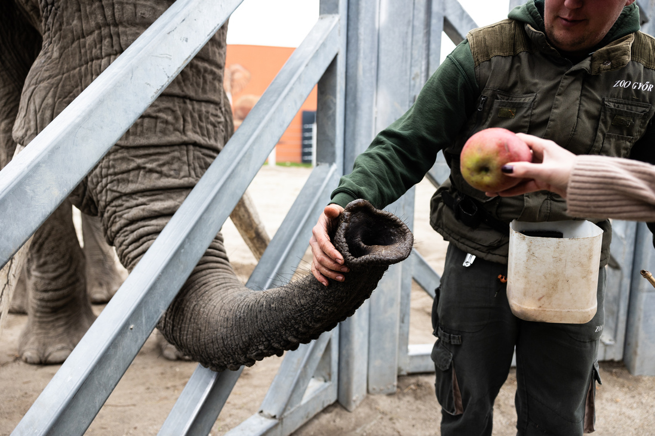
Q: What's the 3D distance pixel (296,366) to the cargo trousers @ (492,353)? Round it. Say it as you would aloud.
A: Seventy-eight centimetres
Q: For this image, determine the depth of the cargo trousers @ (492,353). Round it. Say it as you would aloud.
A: Two hundred four centimetres
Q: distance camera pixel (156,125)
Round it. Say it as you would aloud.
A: Two hundred seven centimetres
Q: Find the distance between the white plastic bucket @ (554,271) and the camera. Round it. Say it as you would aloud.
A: One hundred seventy-nine centimetres
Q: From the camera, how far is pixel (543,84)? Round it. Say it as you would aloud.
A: One hundred eighty-one centimetres
